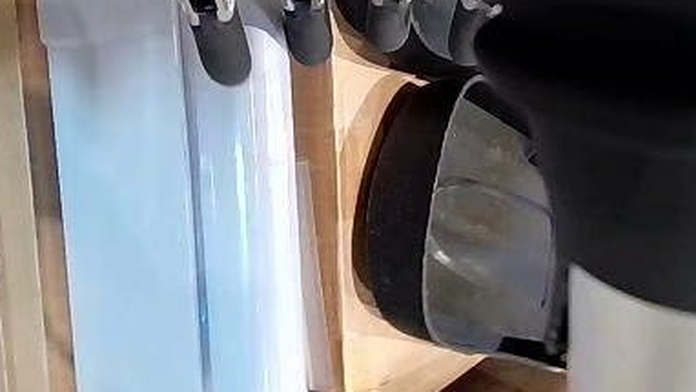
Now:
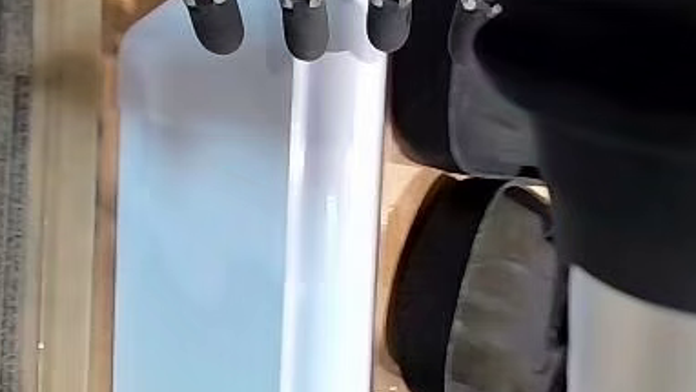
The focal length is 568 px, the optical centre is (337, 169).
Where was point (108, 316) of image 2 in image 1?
[60, 283]
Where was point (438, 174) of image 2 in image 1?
[403, 80]
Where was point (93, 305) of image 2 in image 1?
[42, 272]
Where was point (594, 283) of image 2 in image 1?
on the gripper
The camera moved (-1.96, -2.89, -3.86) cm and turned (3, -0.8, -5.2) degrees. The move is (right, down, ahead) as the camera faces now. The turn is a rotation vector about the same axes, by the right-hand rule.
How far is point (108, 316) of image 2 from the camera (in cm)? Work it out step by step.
Same point in image 1: (60, 283)
Lens distortion: small
With the camera's turn undone = (60, 283) rotated by (-3, 0.8, 5.2) degrees = (56, 288)
Shift in x = 56 - 108 = -52 px
Pixels from centre = 56 - 337 = -281 px
Depth = (focal length * move right - pixels from centre * move ahead) / shift = (568 * (-1.96) - (-281) * (-3.86)) / (-52) = (-1113.28 - 1084.66) / (-52) = -2197.94 / (-52) = 42.3 cm
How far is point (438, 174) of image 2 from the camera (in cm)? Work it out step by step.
Same point in image 1: (403, 80)
Lens distortion: small
With the camera's turn undone = (403, 80) rotated by (-3, 0.8, 5.2) degrees = (417, 117)
Shift in y = 117 - 174 = -57 px
Pixels from centre = 117 - 169 = -52 px
Depth = (focal length * move down - pixels from centre * move ahead) / shift = (568 * (-2.89) - (-52) * (-3.86)) / (-57) = (-1641.52 - 200.72) / (-57) = -1842.24 / (-57) = 32.3 cm
